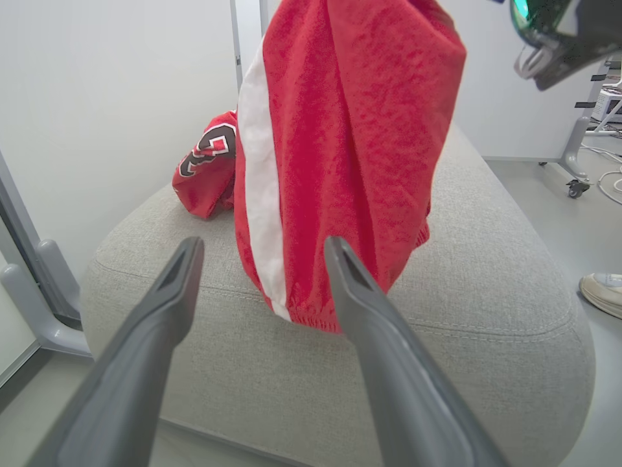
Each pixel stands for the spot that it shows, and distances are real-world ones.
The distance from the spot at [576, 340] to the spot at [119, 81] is 898 mm.
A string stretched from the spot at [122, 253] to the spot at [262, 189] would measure 254 mm.
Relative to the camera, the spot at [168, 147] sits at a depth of 908 mm.
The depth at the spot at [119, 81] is 681 mm.
